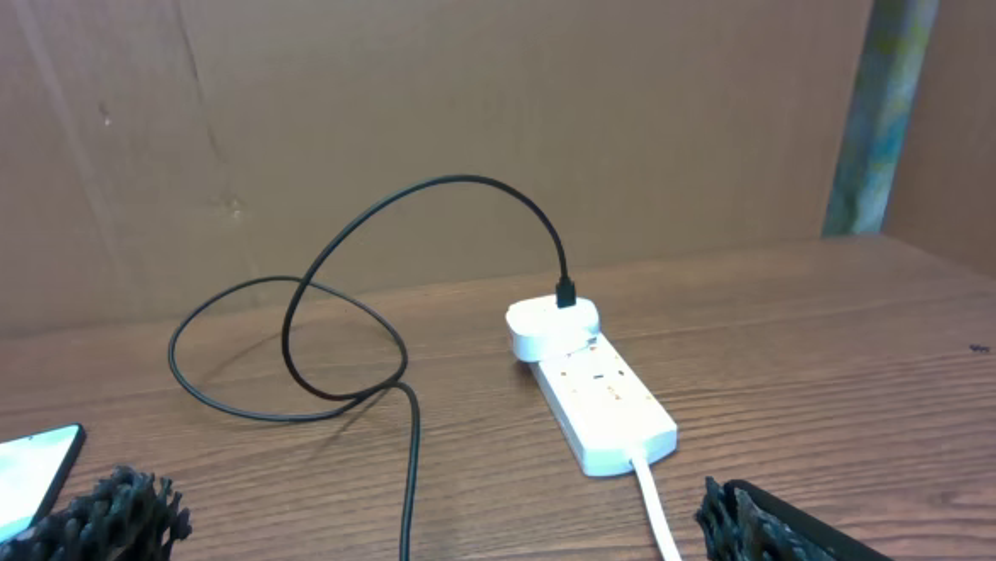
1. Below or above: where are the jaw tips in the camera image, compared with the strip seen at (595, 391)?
below
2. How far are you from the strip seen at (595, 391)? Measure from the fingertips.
roughly 0.305 meters
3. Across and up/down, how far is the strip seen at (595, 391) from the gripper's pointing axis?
right: 0.101 meters and down: 0.143 meters
